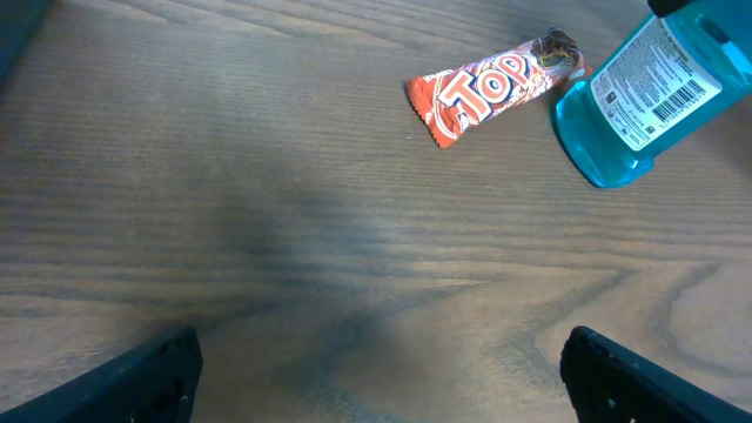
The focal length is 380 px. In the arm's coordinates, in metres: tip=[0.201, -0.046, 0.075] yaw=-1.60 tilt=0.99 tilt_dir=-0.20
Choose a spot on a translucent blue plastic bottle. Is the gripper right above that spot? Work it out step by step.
Translucent blue plastic bottle: pixel (675, 75)
Where the gripper would land: (324, 380)
Gap right in the image ≈ 0.168 m
Gap up in the image ≈ 0.151 m
Image right, in the arm's axes = (cos(yaw), sin(yaw)) = (cos(-1.60), sin(-1.60)) = (-0.029, -1.000)
Image up, in the arm's axes = (-sin(yaw), cos(yaw)) = (1.000, -0.029)
Move = gap right × image right + gap up × image up = 0.168 × (-0.029, -1.000) + 0.151 × (1.000, -0.029) = (0.146, -0.172) m
Target = tip + move = (0.201, -0.046) + (0.146, -0.172) = (0.347, -0.218) m
Distance to move = √(0.146² + (-0.172)²) = 0.226 m
Lined up (within 0.02 m)? 0.226 ≥ 0.02, so no
